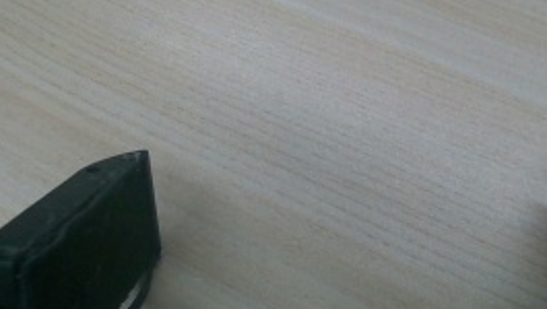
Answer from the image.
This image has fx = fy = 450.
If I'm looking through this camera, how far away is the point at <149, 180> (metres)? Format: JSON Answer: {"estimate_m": 0.084}
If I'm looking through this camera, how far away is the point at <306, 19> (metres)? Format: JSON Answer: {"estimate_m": 0.125}
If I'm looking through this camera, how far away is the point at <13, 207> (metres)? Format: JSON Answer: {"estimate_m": 0.111}
